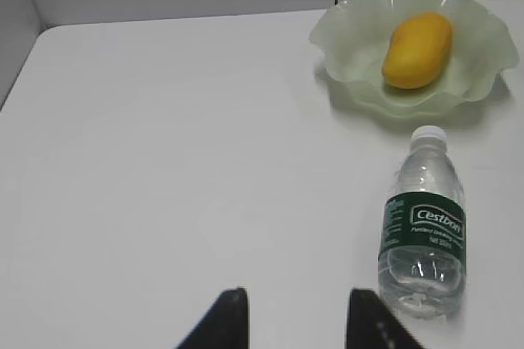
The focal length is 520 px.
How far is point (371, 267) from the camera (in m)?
0.417
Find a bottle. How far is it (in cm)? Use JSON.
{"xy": [423, 244], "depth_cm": 34.7}
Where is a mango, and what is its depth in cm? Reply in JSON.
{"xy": [416, 58], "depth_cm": 53.9}
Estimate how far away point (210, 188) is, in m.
0.485
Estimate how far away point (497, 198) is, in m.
0.461
